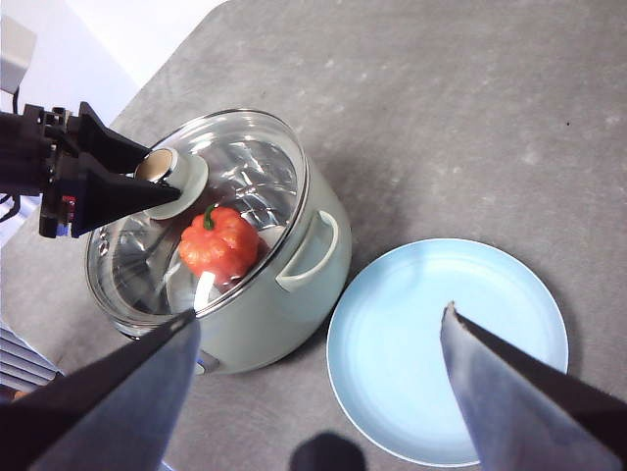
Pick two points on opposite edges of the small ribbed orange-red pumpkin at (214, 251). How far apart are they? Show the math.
Actual size ≈ 7.3 cm
Endpoints: (194, 273), (245, 219)
Apparent size = √((245 - 194)² + (273 - 219)²) = 74 px
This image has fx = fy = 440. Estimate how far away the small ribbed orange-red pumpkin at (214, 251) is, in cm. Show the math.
Distance from the camera = focal length · actual size / apparent size = 440 · 7.3 / 74 = 43.4 cm
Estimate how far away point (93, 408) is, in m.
0.077
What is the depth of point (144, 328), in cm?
36.8
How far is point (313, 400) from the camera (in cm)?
41.6
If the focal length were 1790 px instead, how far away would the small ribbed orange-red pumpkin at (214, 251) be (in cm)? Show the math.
Distance from the camera = focal length · actual size / apparent size = 1790 · 7.3 / 74 = 176.6 cm
